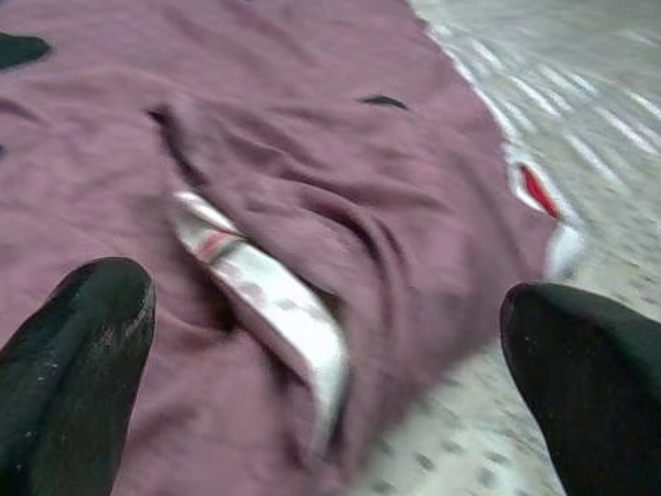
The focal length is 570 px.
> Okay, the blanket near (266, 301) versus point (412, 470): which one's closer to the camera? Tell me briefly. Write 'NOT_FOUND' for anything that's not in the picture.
It looks like the blanket near (266, 301) is nearer.
